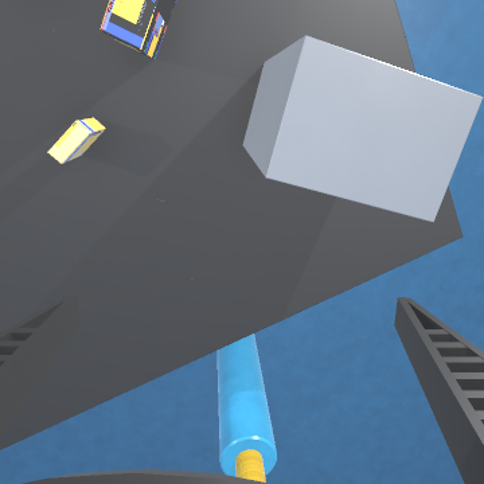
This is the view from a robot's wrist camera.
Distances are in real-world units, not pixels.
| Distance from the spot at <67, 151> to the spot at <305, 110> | 277 millimeters |
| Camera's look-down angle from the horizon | 72° |
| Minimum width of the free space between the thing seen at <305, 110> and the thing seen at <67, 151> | 165 millimeters |
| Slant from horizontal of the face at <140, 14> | 0° |
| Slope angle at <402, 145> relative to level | 0° |
